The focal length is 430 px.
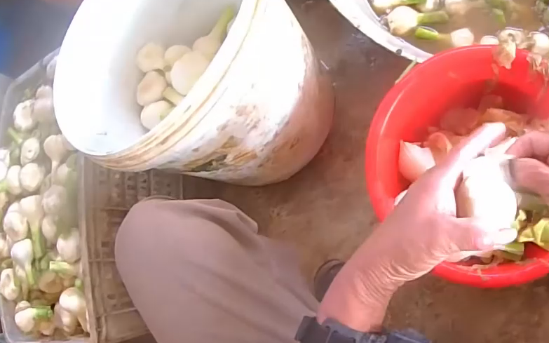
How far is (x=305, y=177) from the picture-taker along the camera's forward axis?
797 mm

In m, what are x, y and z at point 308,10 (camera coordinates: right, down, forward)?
(0.046, -0.328, 0.844)

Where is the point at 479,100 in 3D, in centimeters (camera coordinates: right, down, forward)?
(28.3, -10.9, 55.7)

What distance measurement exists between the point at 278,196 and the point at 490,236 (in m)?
0.573

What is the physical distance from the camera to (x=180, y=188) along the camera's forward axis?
871 millimetres

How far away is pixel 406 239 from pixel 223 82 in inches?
9.92

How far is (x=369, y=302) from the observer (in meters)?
0.316

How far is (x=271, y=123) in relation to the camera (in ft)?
1.901

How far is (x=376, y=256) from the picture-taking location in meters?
0.309

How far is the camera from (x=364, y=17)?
1.966 feet

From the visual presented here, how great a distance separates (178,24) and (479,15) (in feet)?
1.552

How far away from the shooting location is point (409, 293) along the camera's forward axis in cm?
67.3

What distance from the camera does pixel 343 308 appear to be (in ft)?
1.043

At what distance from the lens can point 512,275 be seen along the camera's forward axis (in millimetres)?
407

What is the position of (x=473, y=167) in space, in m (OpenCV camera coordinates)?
(0.151, -0.006, 0.304)

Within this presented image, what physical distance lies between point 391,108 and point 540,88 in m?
0.192

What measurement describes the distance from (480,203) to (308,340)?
0.172 m
